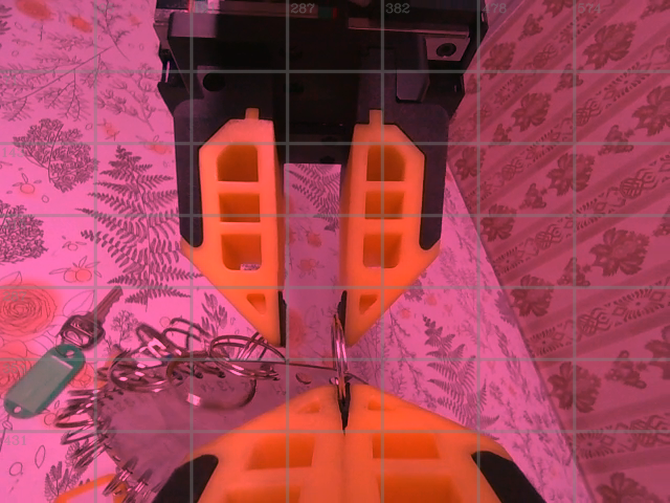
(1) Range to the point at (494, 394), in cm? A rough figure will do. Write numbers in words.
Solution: Forty-nine centimetres.
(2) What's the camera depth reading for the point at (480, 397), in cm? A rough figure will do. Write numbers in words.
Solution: Forty-eight centimetres.
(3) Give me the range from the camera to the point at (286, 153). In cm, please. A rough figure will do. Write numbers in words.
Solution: Sixteen centimetres.
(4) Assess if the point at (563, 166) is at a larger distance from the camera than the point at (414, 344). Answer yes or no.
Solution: Yes.
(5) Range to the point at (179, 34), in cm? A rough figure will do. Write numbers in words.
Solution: Eleven centimetres.
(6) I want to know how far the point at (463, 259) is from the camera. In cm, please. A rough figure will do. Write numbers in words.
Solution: Sixty-two centimetres.
